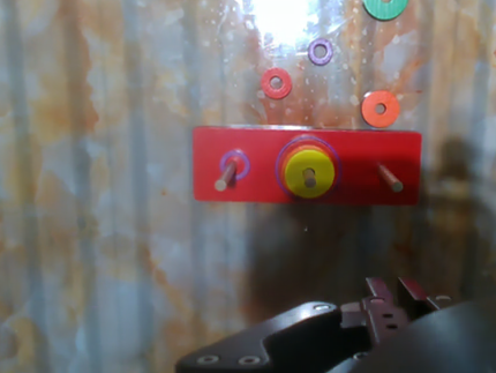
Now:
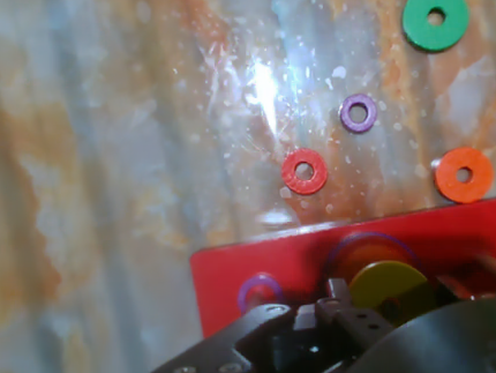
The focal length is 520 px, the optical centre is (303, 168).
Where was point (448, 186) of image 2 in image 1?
[368, 114]
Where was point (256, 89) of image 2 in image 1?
[254, 18]
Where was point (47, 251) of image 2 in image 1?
[92, 98]
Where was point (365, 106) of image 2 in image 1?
[325, 47]
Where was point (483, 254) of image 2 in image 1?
[379, 162]
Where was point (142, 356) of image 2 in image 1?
[145, 182]
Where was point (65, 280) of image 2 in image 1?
[101, 120]
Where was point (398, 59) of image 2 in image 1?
[355, 19]
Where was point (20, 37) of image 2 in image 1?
out of view
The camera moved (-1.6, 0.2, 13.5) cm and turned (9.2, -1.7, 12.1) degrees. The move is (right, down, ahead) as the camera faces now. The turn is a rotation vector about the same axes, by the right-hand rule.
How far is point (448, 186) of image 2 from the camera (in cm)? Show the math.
Same point in image 1: (368, 114)
Lens distortion: small
Corrected for the turn = (368, 114) rotated by (-9.2, 1.7, -12.1) degrees = (379, 183)
Disparity in x = 379 - 448 = -69 px
Pixels from centre = 379 - 303 = 76 px
Depth = (focal length * move right - pixels from centre * move ahead) / disparity = (520 * (-1.6) - 76 * 13.5) / (-69) = (-832 - 1026) / (-69) = -1858 / (-69) = 26.9 cm
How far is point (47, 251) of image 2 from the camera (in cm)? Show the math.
Same point in image 1: (92, 98)
Lens distortion: small
Corrected for the turn = (92, 98) rotated by (-9.2, 1.7, -12.1) degrees = (109, 225)
Disparity in x = 109 - 47 = 62 px
Pixels from centre = 109 - 303 = -194 px
Depth = (focal length * move right - pixels from centre * move ahead) / disparity = (520 * (-1.6) - (-194) * 13.5) / 62 = (-832 - (-2619)) / 62 = 1787 / 62 = 28.8 cm
